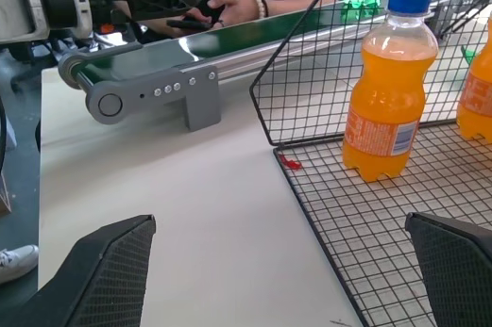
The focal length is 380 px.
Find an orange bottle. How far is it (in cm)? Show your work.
Pixel: (386, 94)
Edge pixels: (360, 73), (424, 90)
Size in the image = √((424 - 360)² + (90 - 73)²) = 66 px
Actual size ≈ 5.1 cm
Distance from the camera = focal length · actual size / size in the image = 380 · 5.1 / 66 = 29.4 cm
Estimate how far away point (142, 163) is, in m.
0.379
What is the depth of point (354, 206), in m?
0.318
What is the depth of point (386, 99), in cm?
29.1
